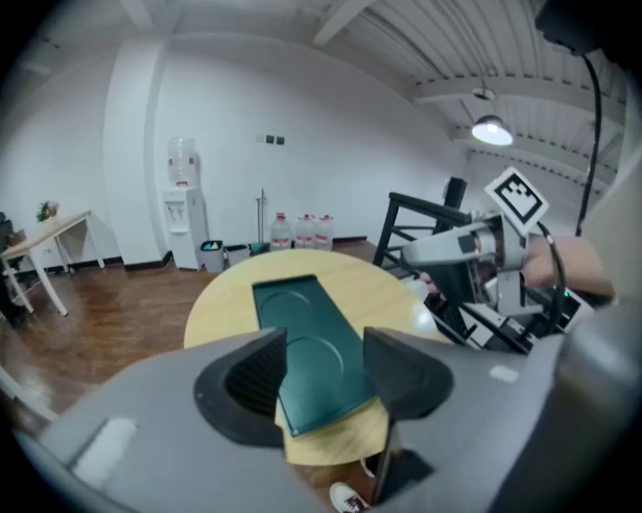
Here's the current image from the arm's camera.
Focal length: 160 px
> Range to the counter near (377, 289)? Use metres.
Somewhere near 0.447 metres.
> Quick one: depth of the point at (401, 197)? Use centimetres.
Looks like 83.8 centimetres.
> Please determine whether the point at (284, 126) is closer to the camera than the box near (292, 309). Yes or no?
no
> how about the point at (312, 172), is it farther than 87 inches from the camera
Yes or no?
no
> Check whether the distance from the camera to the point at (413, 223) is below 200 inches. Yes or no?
yes
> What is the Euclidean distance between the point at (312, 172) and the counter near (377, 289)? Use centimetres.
173.4 centimetres
